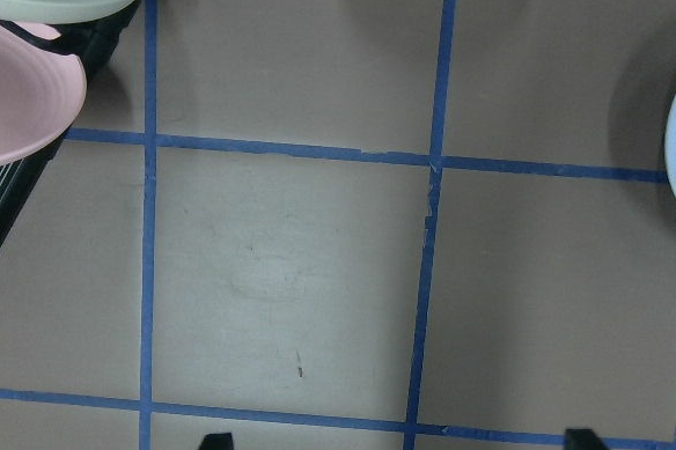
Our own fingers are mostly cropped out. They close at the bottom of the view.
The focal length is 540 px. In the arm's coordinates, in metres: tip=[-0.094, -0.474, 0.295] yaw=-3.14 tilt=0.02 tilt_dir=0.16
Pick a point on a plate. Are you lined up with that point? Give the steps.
Plate: pixel (32, 88)
Spot straight below the gripper: (377, 275)
Offset right in the image ≈ -0.262 m
Offset up in the image ≈ 0.155 m
Image right, in the arm's axes = (cos(yaw), sin(yaw)) = (cos(-3.14), sin(-3.14)) = (-1.000, -0.002)
Image up, in the arm's axes = (-sin(yaw), cos(yaw)) = (0.002, -1.000)
Move = offset right · image right + offset up · image up = -0.262 · (-1.000, -0.002) + 0.155 · (0.002, -1.000) = (0.262, -0.154) m
Goal = tip + move = (-0.094, -0.474) + (0.262, -0.154) = (0.168, -0.628) m
Length of the move = √(0.262² + (-0.154)²) = 0.304 m
Lined up (within 0.02 m)? 0.304 ≥ 0.02, so no
